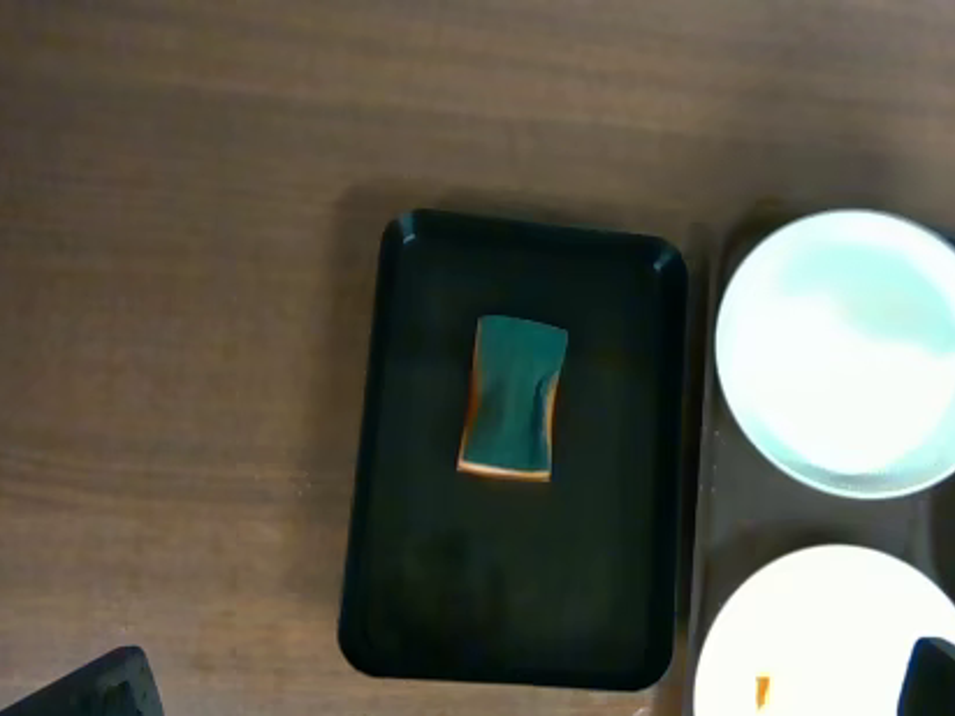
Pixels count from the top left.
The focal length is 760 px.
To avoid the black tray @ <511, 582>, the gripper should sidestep right.
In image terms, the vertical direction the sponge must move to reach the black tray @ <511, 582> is down.
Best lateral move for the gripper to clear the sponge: right.
